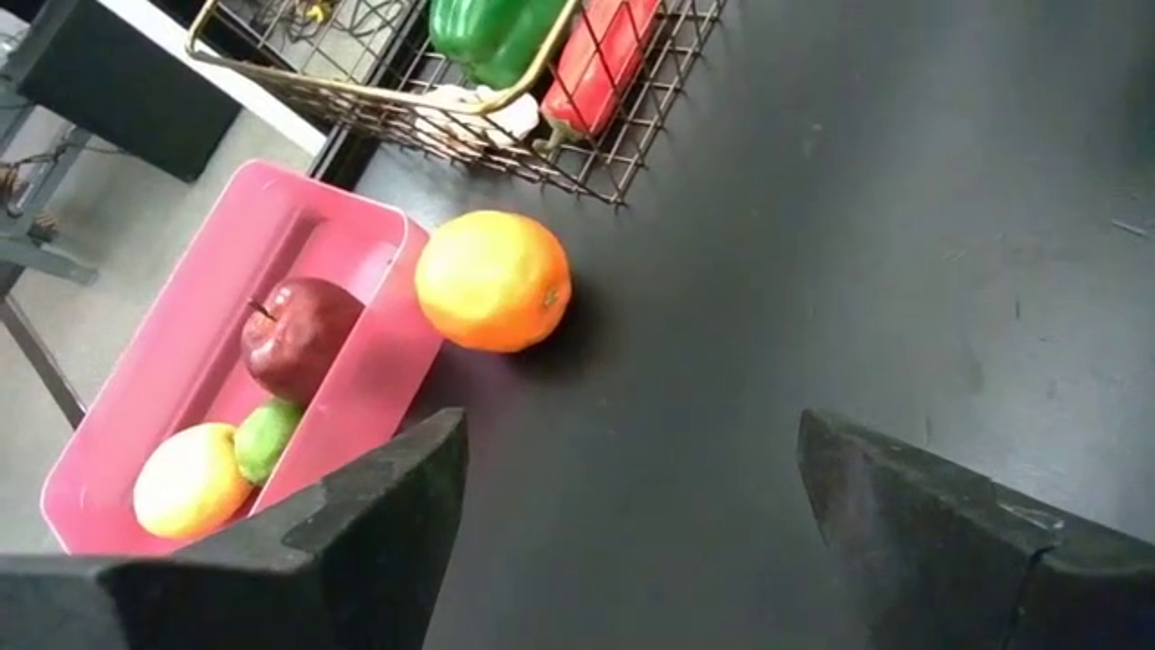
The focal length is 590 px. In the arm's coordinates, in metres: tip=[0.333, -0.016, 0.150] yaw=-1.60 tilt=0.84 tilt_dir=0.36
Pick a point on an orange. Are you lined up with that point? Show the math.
Orange: pixel (495, 289)
Going straight down, the gripper lands at: (757, 515)
Gap right in the picture ≈ -0.096 m
Gap up in the picture ≈ 0.097 m
Picture right, in the arm's axes = (cos(yaw), sin(yaw)) = (cos(-1.60), sin(-1.60)) = (-0.029, -1.000)
Picture up, in the arm's axes = (-sin(yaw), cos(yaw)) = (1.000, -0.029)
Move = gap right · picture right + gap up · picture up = -0.096 · (-0.029, -1.000) + 0.097 · (1.000, -0.029) = (0.100, 0.093) m
Goal = tip + move = (0.333, -0.016) + (0.100, 0.093) = (0.433, 0.077) m
Length of the move = √(0.100² + 0.093²) = 0.137 m
Lined up (within 0.02 m)? 0.137 ≥ 0.02, so no
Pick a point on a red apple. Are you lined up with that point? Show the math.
Red apple: pixel (298, 325)
Going straight down, the gripper lands at: (757, 515)
Gap right in the picture ≈ -0.207 m
Gap up in the picture ≈ 0.095 m
Picture right, in the arm's axes = (cos(yaw), sin(yaw)) = (cos(-1.60), sin(-1.60)) = (-0.029, -1.000)
Picture up, in the arm's axes = (-sin(yaw), cos(yaw)) = (1.000, -0.029)
Move = gap right · picture right + gap up · picture up = -0.207 · (-0.029, -1.000) + 0.095 · (1.000, -0.029) = (0.101, 0.204) m
Goal = tip + move = (0.333, -0.016) + (0.101, 0.204) = (0.434, 0.188) m
Length of the move = √(0.101² + 0.204²) = 0.228 m
Lined up (within 0.02 m)? 0.228 ≥ 0.02, so no
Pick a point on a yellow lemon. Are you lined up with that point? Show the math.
Yellow lemon: pixel (190, 493)
Going straight down, the gripper lands at: (757, 515)
Gap right in the picture ≈ -0.308 m
Gap up in the picture ≈ 0.022 m
Picture right, in the arm's axes = (cos(yaw), sin(yaw)) = (cos(-1.60), sin(-1.60)) = (-0.029, -1.000)
Picture up, in the arm's axes = (-sin(yaw), cos(yaw)) = (1.000, -0.029)
Move = gap right · picture right + gap up · picture up = -0.308 · (-0.029, -1.000) + 0.022 · (1.000, -0.029) = (0.031, 0.307) m
Goal = tip + move = (0.333, -0.016) + (0.031, 0.307) = (0.364, 0.291) m
Length of the move = √(0.031² + 0.307²) = 0.309 m
Lined up (within 0.02 m)? 0.309 ≥ 0.02, so no
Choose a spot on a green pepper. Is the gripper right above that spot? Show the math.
Green pepper: pixel (488, 33)
Going straight down, the gripper lands at: (757, 515)
Gap right in the picture ≈ -0.111 m
Gap up in the picture ≈ 0.267 m
Picture right, in the arm's axes = (cos(yaw), sin(yaw)) = (cos(-1.60), sin(-1.60)) = (-0.029, -1.000)
Picture up, in the arm's axes = (-sin(yaw), cos(yaw)) = (1.000, -0.029)
Move = gap right · picture right + gap up · picture up = -0.111 · (-0.029, -1.000) + 0.267 · (1.000, -0.029) = (0.270, 0.103) m
Goal = tip + move = (0.333, -0.016) + (0.270, 0.103) = (0.603, 0.087) m
Length of the move = √(0.270² + 0.103²) = 0.289 m
Lined up (within 0.02 m)? 0.289 ≥ 0.02, so no
